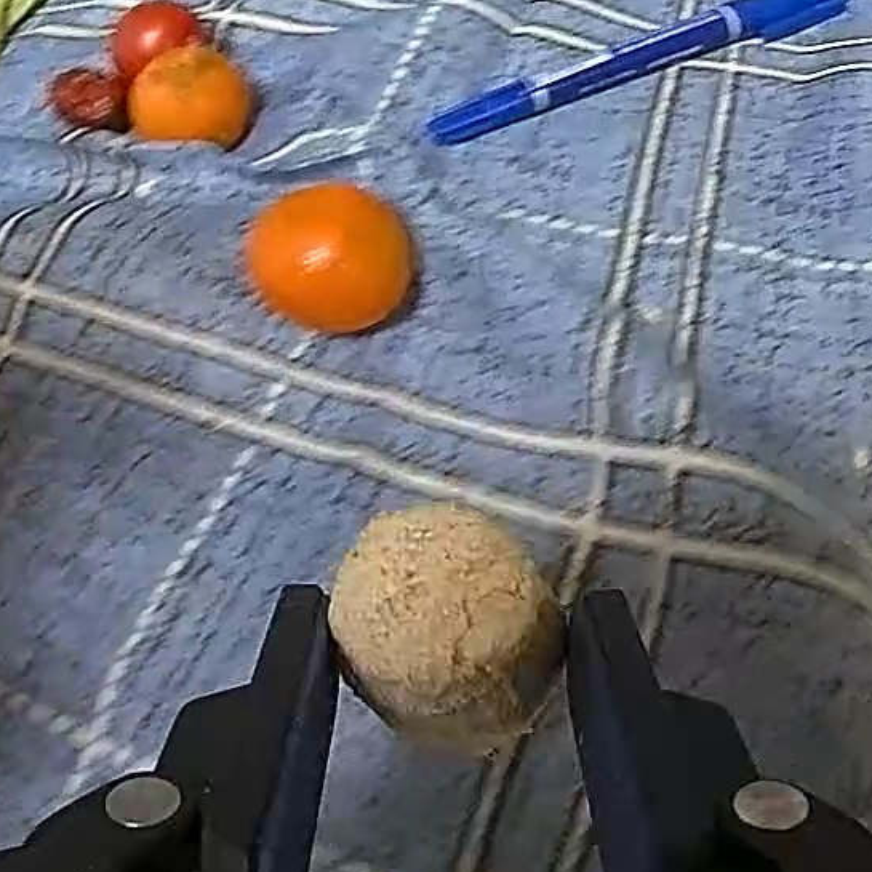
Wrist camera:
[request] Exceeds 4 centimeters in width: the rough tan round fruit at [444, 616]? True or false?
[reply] False.
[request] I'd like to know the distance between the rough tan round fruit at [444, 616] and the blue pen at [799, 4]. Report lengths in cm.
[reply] 22.5
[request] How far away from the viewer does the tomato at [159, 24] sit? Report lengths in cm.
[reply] 25.7
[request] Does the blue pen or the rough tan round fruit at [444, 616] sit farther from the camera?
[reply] blue pen
